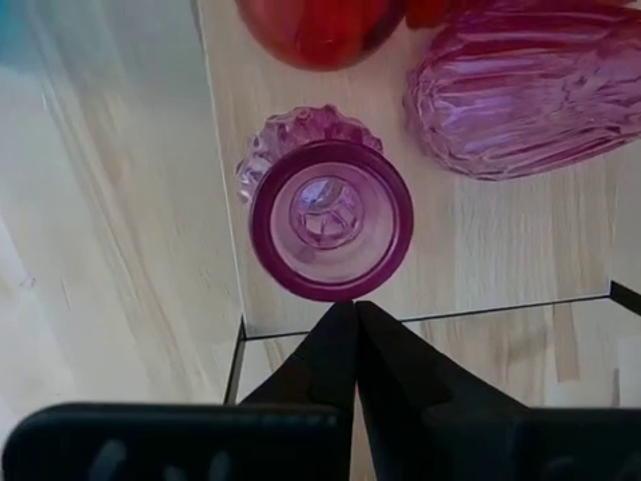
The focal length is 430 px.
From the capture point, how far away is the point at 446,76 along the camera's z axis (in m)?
0.170

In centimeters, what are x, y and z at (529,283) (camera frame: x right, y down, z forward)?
(11.1, 2.3, 22.8)

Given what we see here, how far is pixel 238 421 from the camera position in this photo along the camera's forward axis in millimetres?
34

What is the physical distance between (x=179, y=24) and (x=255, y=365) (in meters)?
0.204

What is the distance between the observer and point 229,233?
0.840ft

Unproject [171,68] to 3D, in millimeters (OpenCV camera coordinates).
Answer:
(-80, -92, 232)

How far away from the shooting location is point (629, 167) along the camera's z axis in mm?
264

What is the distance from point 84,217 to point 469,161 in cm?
21.0

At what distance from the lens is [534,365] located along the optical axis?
0.294 metres

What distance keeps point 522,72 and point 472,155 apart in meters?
0.035

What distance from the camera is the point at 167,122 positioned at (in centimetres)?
23.8

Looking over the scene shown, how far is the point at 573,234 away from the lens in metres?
0.223

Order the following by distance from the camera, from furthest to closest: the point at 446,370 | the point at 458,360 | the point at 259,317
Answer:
the point at 458,360 > the point at 259,317 > the point at 446,370

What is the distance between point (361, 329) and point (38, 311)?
0.249 m

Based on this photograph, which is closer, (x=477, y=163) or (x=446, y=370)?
(x=446, y=370)

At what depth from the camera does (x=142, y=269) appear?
10.14 inches

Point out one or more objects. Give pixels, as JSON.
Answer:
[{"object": "pink vase", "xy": [326, 221]}]

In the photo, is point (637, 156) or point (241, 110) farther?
point (637, 156)
